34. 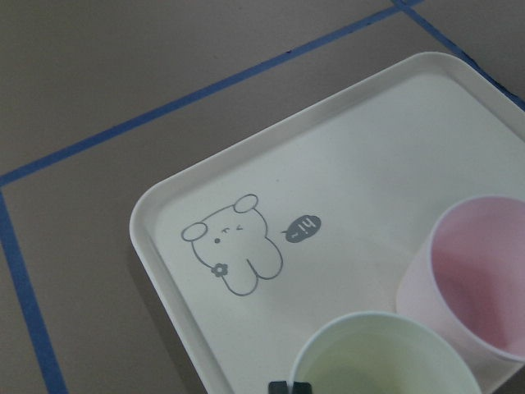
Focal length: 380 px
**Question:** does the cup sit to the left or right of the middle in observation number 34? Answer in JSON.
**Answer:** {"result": "right"}

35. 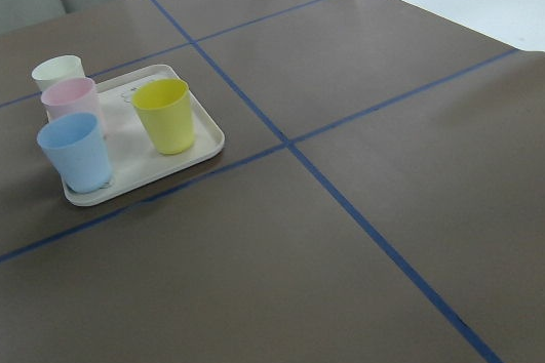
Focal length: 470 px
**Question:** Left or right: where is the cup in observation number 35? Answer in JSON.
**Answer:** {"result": "left"}

